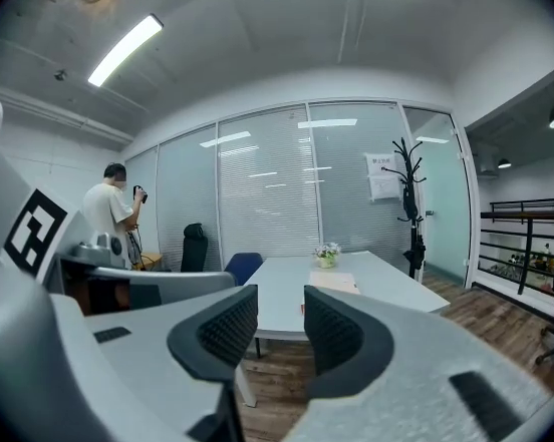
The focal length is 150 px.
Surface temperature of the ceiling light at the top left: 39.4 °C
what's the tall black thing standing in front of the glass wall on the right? It's a coat rack with branching arms.
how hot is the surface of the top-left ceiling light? The surface of that ceiling light is at 39.4 °C.
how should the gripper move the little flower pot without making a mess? Grip the pot gently rather than the blooms, and keep it upright while moving it slowly.
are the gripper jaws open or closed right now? Open, with a gap between them
Between the point located at (x=333, y=284) and the point at (x=284, y=314), how far is it in feet? Roughly is fine. Format: JSON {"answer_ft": 1}
